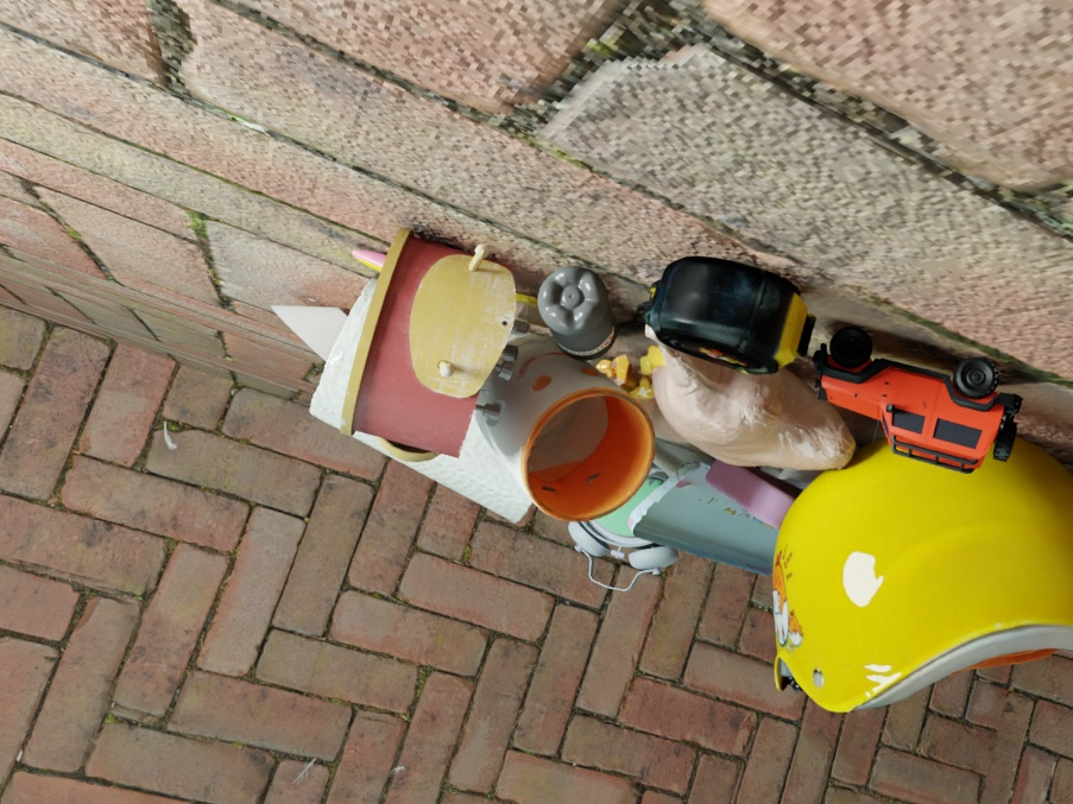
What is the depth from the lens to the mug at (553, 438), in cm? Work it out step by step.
Edge pixels: (485, 382), (638, 490)
Physical span parallel to the image plane ≈ 11.3 cm
Apparent span = √((638 - 485)² + (490 - 382)²) = 187 px
Focal length ≈ 1090 px
Distance = focal length · physical span / apparent span = 1090 · 11.3 / 187 = 65.9 cm
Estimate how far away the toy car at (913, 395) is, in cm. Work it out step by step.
Edge pixels: (811, 357), (1020, 409)
Physical span parallel to the image plane ≈ 10.3 cm
Apparent span = √((1020 - 811)² + (409 - 357)²) = 215 px
Distance = focal length · physical span / apparent span = 1090 · 10.3 / 215 = 52.2 cm
